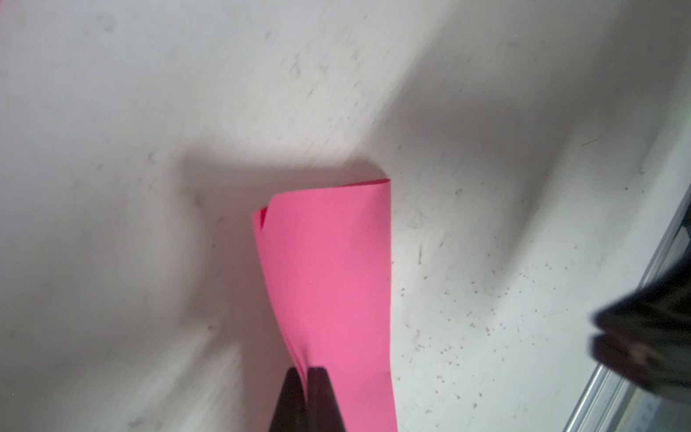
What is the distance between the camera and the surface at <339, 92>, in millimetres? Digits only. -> 102
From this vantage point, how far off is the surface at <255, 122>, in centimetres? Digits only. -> 9.0
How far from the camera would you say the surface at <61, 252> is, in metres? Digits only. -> 0.071
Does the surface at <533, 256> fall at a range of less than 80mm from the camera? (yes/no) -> No.
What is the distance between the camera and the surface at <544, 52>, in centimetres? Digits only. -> 15.4
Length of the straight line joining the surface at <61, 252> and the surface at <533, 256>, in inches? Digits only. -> 8.3
